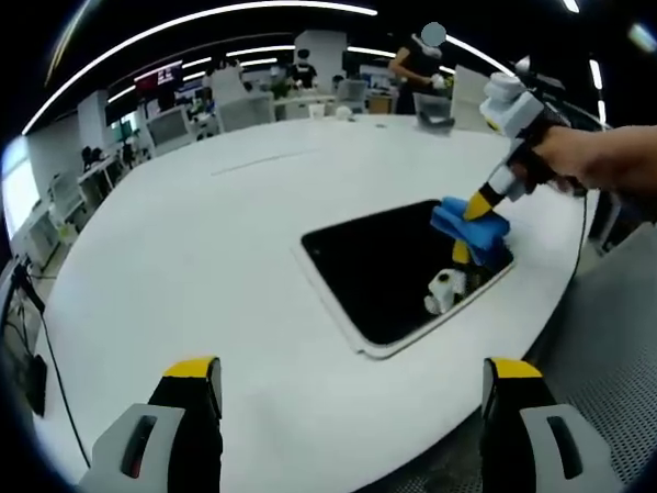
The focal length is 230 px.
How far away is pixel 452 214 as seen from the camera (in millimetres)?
278

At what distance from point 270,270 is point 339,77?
207.64 inches

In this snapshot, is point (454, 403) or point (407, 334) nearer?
point (454, 403)

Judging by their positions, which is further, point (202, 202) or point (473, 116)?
point (473, 116)

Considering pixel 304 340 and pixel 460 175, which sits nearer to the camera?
pixel 304 340

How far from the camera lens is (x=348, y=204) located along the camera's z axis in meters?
0.34

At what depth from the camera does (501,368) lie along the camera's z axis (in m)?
0.08

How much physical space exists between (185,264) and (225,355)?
5.75 inches

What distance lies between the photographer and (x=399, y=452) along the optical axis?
10.2cm

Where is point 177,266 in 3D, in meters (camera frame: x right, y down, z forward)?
(-0.194, 0.022, 0.252)

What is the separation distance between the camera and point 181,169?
0.59 meters

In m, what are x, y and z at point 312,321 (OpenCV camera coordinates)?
(-0.015, 0.064, 0.192)

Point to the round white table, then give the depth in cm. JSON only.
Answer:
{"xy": [202, 242], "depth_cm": 28.7}

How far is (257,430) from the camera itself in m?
0.12

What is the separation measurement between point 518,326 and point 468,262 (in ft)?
0.31

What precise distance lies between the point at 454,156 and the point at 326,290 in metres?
0.60

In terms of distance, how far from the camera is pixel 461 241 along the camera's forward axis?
0.26 metres

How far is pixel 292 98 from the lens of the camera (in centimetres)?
296.0
